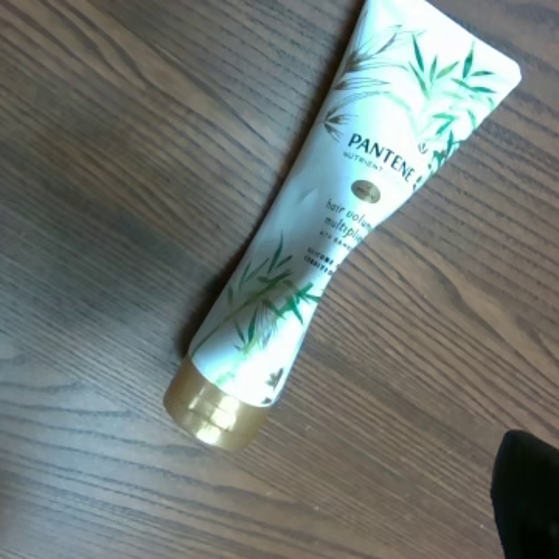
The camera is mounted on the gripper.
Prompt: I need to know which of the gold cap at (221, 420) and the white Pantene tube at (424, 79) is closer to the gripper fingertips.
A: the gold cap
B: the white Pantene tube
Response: A: the gold cap

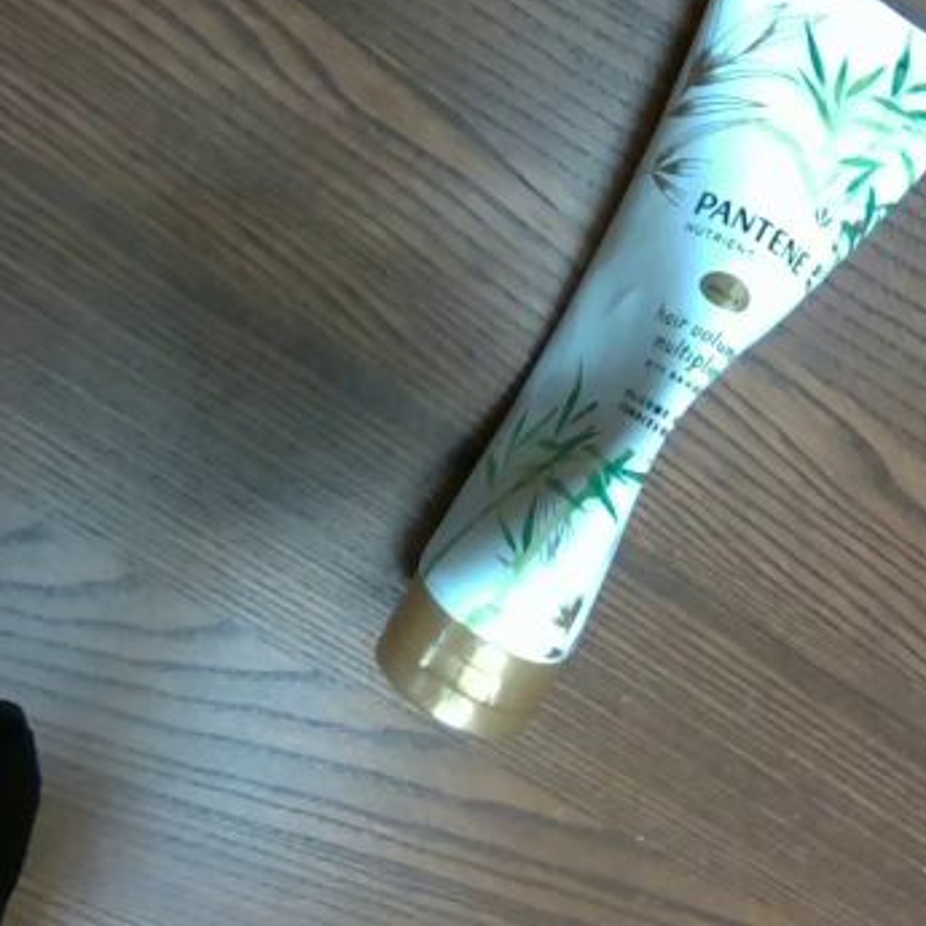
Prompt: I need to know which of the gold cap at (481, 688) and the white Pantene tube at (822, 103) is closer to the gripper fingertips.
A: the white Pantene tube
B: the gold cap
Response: B: the gold cap

